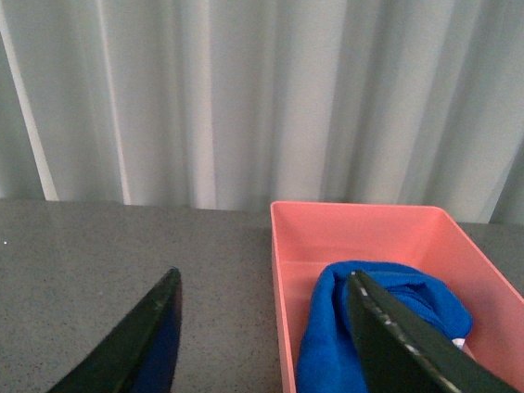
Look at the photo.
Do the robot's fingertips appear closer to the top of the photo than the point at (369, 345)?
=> yes
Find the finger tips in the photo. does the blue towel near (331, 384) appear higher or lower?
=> lower
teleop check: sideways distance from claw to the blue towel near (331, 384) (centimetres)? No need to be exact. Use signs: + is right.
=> 8
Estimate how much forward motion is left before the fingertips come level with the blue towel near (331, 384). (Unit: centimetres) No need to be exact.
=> 12
